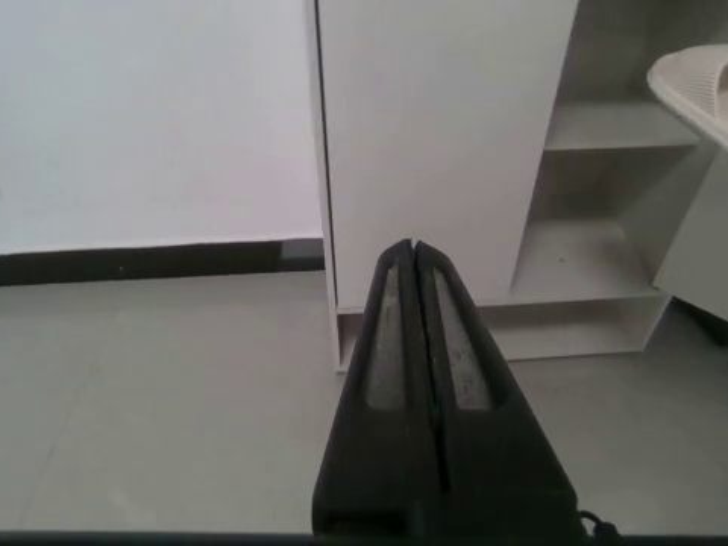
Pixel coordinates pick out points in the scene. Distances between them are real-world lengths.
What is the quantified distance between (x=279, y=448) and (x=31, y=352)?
0.43 meters

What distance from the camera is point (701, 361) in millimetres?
769

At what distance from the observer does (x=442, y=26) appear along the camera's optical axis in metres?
0.44

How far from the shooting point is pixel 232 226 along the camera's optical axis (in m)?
0.84

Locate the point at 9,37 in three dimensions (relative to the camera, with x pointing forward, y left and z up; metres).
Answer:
(0.643, 0.458, 0.305)

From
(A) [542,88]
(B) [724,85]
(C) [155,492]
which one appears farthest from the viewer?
(C) [155,492]

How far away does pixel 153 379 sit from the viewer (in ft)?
2.40

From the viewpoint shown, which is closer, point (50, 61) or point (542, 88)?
point (542, 88)

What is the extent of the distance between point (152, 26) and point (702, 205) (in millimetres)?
728

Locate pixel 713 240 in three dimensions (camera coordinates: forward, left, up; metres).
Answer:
(0.595, -0.427, 0.040)

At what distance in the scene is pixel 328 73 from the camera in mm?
453

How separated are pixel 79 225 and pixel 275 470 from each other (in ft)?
1.70

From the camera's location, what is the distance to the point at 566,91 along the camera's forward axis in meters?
0.69

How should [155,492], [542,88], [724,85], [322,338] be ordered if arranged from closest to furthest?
1. [724,85]
2. [542,88]
3. [155,492]
4. [322,338]

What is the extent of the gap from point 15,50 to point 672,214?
88.3 cm

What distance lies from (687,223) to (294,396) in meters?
0.57

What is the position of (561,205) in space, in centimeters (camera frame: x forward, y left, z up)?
(80.6, -32.3, 11.1)

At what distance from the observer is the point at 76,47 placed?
0.66 meters

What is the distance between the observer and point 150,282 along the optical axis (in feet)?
2.85

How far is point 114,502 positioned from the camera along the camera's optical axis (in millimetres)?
604

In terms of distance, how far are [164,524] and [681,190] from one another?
753mm

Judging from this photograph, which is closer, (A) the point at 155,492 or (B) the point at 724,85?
(B) the point at 724,85
